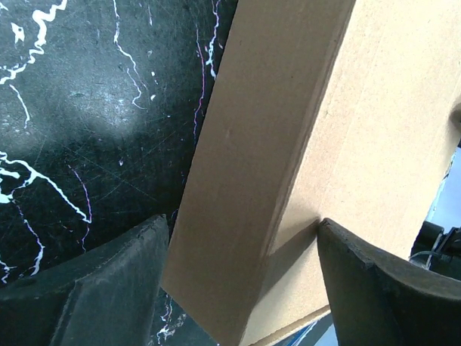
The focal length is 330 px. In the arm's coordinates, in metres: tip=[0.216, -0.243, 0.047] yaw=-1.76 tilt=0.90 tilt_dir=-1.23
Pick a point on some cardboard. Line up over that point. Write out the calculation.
Cardboard: at (351, 77)
Going straight down, the gripper lands at: (241, 223)
Offset right in the picture ≈ 0.031 m
Offset up in the picture ≈ 0.064 m
Picture right, in the arm's axes = (cos(yaw), sin(yaw)) = (cos(-1.76), sin(-1.76)) = (-0.188, -0.982)
Picture up, in the arm's axes = (-sin(yaw), cos(yaw)) = (0.982, -0.188)
Move = offset right × picture right + offset up × picture up = 0.031 × (-0.188, -0.982) + 0.064 × (0.982, -0.188) = (0.057, -0.042) m
New position = tip + move = (0.216, -0.243) + (0.057, -0.042) = (0.273, -0.285) m
Length of the move = √(0.057² + (-0.042)²) = 0.071 m
Lined up before the move (within 0.02 m)? 0.071 ≥ 0.02, so no
